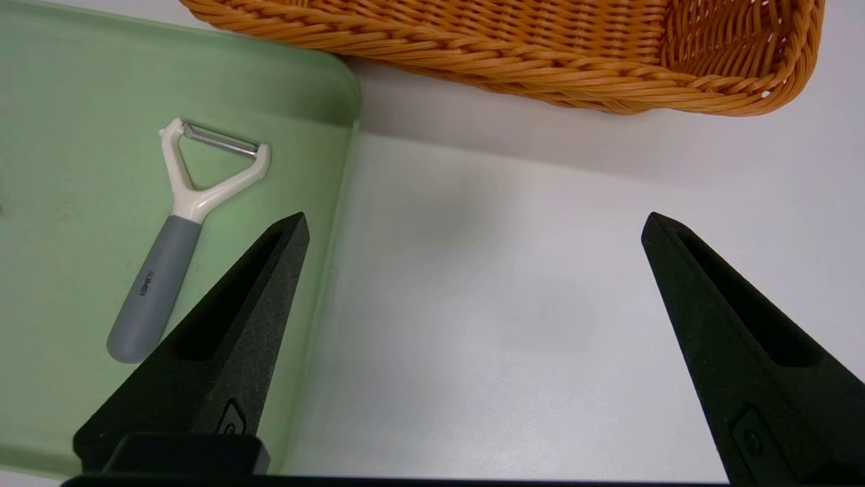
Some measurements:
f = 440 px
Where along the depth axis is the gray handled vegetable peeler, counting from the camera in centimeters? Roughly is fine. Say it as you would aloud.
twenty-four centimetres
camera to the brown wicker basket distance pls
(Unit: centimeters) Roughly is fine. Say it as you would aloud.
twenty-two centimetres
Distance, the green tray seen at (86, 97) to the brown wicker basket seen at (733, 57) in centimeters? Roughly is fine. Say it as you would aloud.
thirty-seven centimetres
